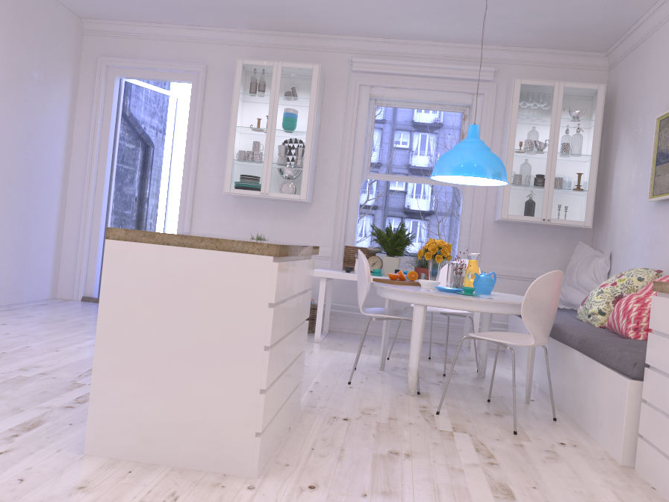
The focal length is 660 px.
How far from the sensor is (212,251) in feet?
7.87

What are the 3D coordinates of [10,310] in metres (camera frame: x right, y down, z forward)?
(-2.83, 0.52, 5.76)

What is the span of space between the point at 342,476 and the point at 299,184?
4077 millimetres

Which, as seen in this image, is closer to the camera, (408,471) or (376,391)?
(408,471)

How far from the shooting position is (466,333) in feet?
20.3

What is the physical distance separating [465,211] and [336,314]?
1.64 meters

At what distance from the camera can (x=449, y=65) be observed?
21.0 ft

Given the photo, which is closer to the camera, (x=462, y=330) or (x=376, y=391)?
(x=376, y=391)

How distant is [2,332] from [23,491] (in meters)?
2.99

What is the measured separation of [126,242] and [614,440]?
7.78ft

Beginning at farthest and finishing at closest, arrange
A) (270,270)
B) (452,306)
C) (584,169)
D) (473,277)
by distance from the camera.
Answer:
(584,169), (473,277), (452,306), (270,270)

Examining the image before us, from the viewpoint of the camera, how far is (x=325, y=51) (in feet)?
21.8

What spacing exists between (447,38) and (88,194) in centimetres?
397

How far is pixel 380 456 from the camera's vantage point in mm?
2778

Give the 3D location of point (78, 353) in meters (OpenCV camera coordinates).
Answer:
(-1.64, 0.66, 4.23)

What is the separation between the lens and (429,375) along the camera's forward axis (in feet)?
15.5

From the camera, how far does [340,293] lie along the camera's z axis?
6.64 m

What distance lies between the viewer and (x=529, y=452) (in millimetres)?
3070

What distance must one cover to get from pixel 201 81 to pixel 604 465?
17.4 ft

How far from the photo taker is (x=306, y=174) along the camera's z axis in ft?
20.6

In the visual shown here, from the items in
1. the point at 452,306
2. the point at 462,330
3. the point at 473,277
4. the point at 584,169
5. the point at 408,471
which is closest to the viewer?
the point at 408,471

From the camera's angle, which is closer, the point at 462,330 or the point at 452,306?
the point at 452,306

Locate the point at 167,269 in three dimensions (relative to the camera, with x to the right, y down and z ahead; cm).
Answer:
(-61, 7, 241)
